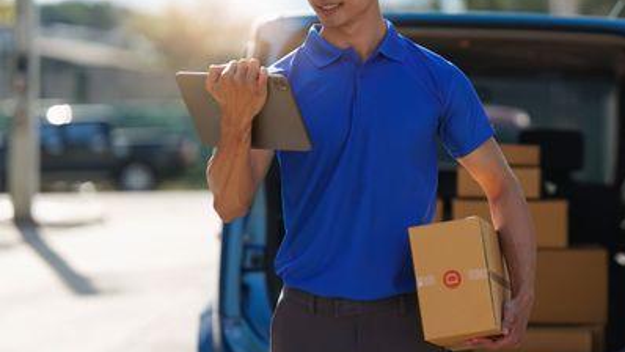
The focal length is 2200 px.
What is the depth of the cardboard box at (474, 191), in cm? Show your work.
Opposite edges: (456, 183), (541, 183)
Real size ~ 31.1 cm
Apparent size = 541 - 456 = 85 px
Distance = focal length * real size / apparent size = 2200 * 31.1 / 85 = 804.9 cm
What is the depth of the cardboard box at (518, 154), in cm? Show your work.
Opposite edges: (501, 151), (540, 151)
Real size ~ 14.3 cm
Apparent size = 540 - 501 = 39 px
Distance = focal length * real size / apparent size = 2200 * 14.3 / 39 = 806.7 cm
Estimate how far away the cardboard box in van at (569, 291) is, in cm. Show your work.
Opposite edges: (535, 286), (608, 286)
Real size ~ 26.6 cm
Apparent size = 608 - 535 = 73 px
Distance = focal length * real size / apparent size = 2200 * 26.6 / 73 = 801.6 cm
